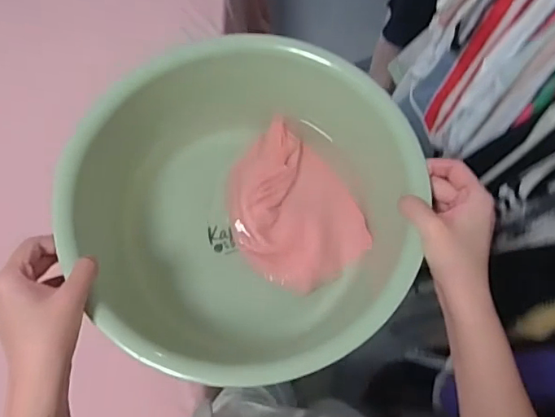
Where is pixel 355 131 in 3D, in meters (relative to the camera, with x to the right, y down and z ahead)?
(0.083, -0.082, 0.537)

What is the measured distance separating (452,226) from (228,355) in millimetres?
239

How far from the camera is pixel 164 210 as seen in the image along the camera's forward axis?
1.753ft

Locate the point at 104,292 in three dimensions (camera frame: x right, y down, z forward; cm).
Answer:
(-16.2, 7.9, 47.3)

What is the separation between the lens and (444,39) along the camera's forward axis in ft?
2.671

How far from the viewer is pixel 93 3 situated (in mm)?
1117

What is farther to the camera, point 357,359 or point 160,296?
point 357,359

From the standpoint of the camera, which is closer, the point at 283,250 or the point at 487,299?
the point at 487,299

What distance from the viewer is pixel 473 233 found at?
0.390 m

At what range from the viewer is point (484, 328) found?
384mm

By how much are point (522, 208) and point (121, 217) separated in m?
0.448

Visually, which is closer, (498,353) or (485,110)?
(498,353)

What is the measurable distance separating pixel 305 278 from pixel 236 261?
73 millimetres

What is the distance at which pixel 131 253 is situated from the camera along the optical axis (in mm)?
499

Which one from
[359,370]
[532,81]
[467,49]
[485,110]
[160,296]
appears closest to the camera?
[160,296]

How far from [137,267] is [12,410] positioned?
0.574ft

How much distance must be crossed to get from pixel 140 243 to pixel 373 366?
0.873m

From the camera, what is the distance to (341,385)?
1270 millimetres

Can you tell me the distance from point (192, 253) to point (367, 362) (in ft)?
2.763

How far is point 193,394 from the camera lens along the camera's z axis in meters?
0.802

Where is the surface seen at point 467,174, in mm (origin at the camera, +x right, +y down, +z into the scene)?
(156, -28, 415)

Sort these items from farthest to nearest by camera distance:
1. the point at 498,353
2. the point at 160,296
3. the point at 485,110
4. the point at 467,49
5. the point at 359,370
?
the point at 359,370
the point at 467,49
the point at 485,110
the point at 160,296
the point at 498,353

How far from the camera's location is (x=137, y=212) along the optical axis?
20.33 inches
